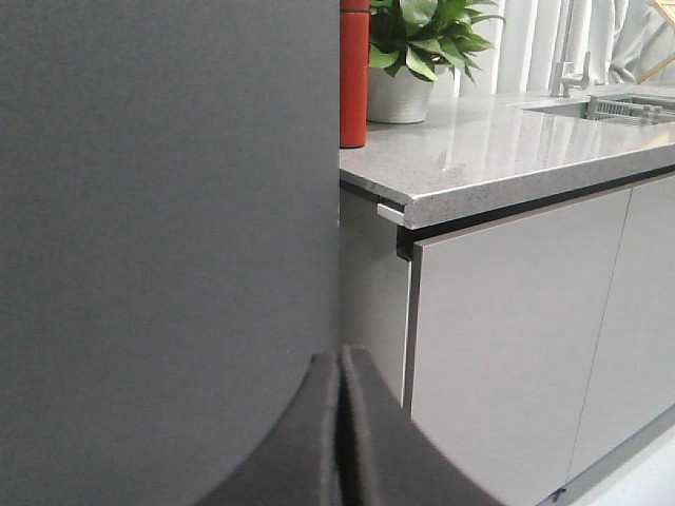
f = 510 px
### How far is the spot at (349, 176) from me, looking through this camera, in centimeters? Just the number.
74.8

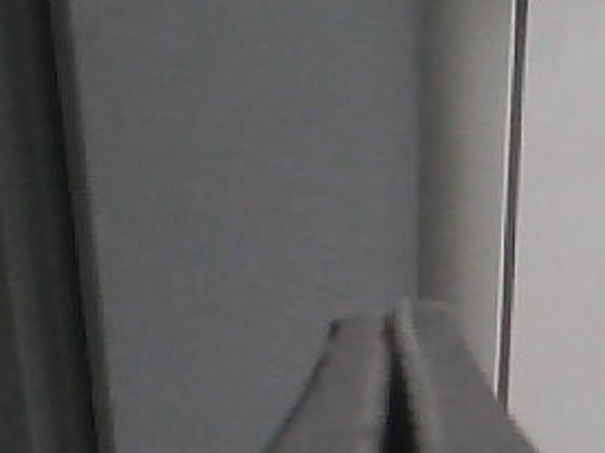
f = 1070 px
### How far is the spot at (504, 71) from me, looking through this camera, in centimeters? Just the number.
106.0

